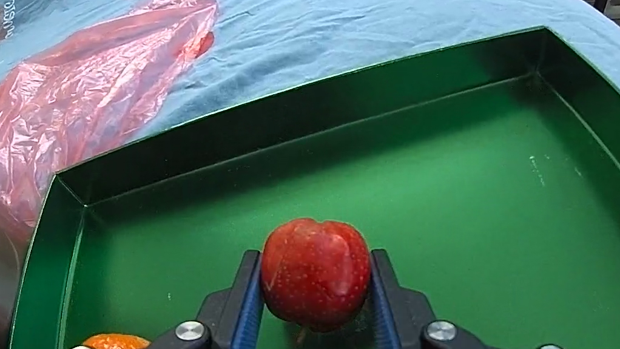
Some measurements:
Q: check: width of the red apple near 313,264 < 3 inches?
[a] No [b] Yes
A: b
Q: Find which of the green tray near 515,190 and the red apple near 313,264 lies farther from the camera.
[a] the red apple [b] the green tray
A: b
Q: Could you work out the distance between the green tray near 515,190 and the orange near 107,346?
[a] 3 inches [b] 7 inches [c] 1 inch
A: b
